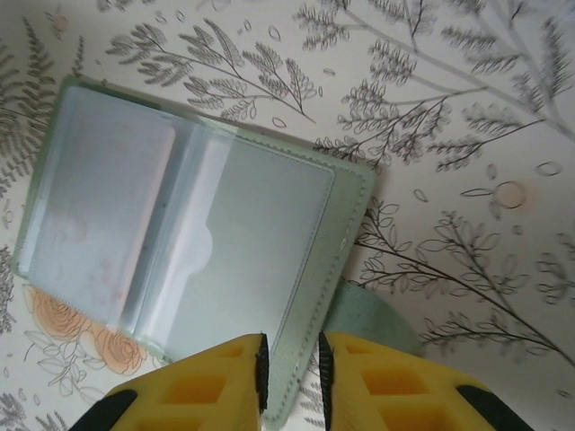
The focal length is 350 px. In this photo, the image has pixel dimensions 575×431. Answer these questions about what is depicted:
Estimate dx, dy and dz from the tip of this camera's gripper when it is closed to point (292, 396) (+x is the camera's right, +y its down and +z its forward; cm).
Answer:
(0.0, 3.4, 4.1)

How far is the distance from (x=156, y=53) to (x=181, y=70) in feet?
0.06

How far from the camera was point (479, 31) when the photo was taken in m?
0.12

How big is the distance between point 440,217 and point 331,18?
8.6cm

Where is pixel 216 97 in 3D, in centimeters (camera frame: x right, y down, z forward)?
(-3.1, -5.0, 14.9)

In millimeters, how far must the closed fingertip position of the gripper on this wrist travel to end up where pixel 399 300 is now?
50

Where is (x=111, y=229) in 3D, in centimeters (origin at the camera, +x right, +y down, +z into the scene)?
(-7.8, 0.6, 15.3)

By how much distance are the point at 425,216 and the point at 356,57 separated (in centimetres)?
6.5

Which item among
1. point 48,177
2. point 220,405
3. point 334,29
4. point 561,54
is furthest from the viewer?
point 48,177

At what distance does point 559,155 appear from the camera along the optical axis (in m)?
0.11

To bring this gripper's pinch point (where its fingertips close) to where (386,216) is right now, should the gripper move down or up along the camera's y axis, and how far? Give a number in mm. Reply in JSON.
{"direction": "up", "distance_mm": 35}

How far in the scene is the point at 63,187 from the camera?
161 millimetres

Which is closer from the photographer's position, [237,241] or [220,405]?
[220,405]

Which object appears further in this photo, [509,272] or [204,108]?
[204,108]

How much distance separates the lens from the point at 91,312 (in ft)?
0.50

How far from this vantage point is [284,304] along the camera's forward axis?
0.427ft

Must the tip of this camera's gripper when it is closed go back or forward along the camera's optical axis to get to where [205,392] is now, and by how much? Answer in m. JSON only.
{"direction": "back", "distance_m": 0.020}

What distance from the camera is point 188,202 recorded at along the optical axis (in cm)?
14.3

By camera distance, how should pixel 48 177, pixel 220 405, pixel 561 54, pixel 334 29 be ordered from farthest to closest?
pixel 48 177, pixel 334 29, pixel 561 54, pixel 220 405

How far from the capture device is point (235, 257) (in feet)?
0.45

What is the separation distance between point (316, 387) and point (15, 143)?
197 mm

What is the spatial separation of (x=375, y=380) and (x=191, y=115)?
12.7cm

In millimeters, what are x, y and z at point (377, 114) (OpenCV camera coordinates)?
(32, -37, 129)

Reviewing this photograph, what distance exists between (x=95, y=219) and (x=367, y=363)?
135mm

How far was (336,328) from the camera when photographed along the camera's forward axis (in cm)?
13.0

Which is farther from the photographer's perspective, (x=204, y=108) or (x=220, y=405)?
(x=204, y=108)

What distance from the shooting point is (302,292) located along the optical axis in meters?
0.13
